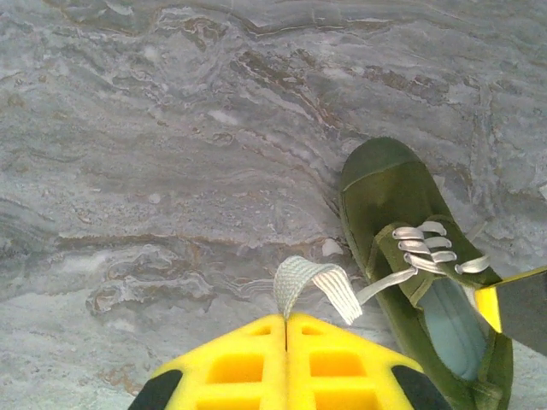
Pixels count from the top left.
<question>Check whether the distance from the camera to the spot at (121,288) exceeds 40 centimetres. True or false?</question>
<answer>false</answer>
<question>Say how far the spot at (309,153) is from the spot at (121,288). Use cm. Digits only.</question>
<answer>22.9</answer>
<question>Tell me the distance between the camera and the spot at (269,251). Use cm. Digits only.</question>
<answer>32.6</answer>
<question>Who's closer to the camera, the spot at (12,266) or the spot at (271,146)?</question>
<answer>spot at (12,266)</answer>
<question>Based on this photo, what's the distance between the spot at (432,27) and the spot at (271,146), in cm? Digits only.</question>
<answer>32.1</answer>
